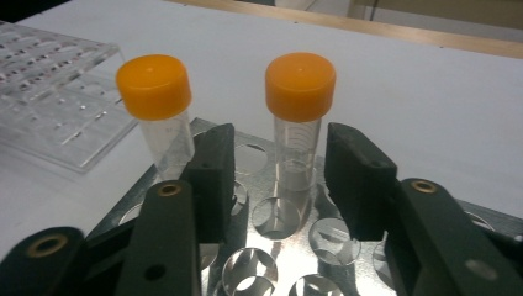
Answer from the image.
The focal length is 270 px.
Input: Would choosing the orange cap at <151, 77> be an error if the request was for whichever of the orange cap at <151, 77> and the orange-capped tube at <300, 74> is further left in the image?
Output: no
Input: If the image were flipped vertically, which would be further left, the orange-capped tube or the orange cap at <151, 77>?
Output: the orange cap
